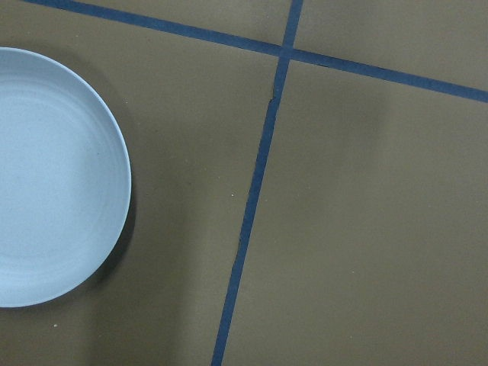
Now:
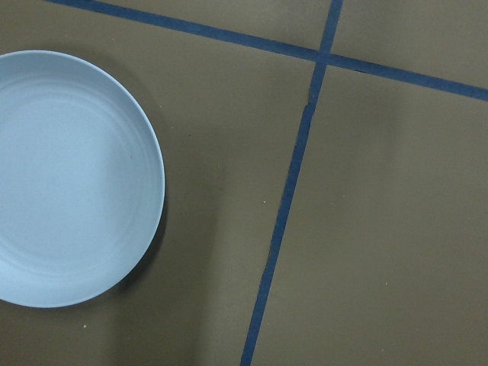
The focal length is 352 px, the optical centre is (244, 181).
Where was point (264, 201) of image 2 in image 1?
[232, 195]
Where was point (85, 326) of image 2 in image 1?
[55, 325]
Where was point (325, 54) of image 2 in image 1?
[288, 49]
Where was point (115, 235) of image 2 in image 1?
[83, 233]
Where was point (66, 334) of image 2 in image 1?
[37, 333]
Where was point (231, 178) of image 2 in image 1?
[199, 172]
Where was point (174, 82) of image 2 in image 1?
[139, 78]
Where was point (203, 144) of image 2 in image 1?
[171, 139]
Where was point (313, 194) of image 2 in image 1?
[279, 186]
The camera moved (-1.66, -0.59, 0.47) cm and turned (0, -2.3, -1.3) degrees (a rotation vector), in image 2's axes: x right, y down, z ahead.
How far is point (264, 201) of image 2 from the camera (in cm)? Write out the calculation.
In image 1: (232, 195)
Lens distortion: small
Corrected for the turn = (232, 195) rotated by (0, 2.3, 1.3) degrees = (246, 195)
Shift in x = 246 − 264 = -18 px
Pixels from centre = 246 − 244 = 2 px
Depth = (focal length × move right − pixels from centre × move ahead) / shift = (352 × (-1.66) − 2 × 0.47) / (-18) = (-584.32 − 0.94) / (-18) = -585.26 / (-18) = 32.5 cm
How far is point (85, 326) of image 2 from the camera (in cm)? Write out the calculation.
In image 1: (55, 325)
Lens distortion: small
Corrected for the turn = (55, 325) rotated by (0, 2.3, 1.3) degrees = (70, 318)
Shift in x = 70 − 85 = -15 px
Pixels from centre = 70 − 244 = -174 px
Depth = (focal length × move right − pixels from centre × move ahead) / shift = (352 × (-1.66) − (-174) × 0.47) / (-15) = (-584.32 − (-81.78)) / (-15) = -502.54 / (-15) = 33.5 cm
